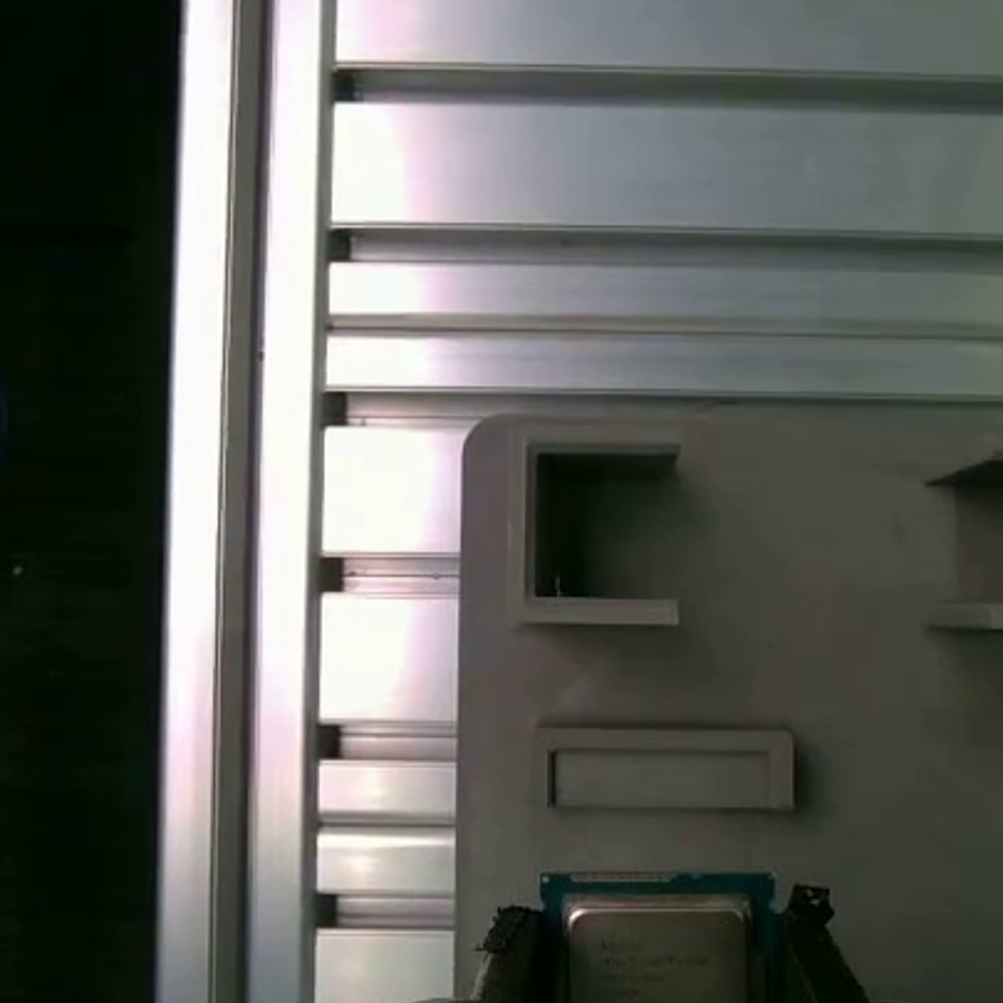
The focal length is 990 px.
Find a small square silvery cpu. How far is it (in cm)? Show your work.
Position in the image: (659, 964)
Endpoints: (568, 998), (749, 998)
Apparent size = 749 − 568 = 181 px
True size ≈ 2.6 cm
Depth = focal length × true size / apparent size = 990 × 2.6 / 181 = 14.2 cm
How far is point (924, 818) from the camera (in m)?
0.228
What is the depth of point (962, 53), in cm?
24.1
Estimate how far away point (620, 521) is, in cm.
23.0
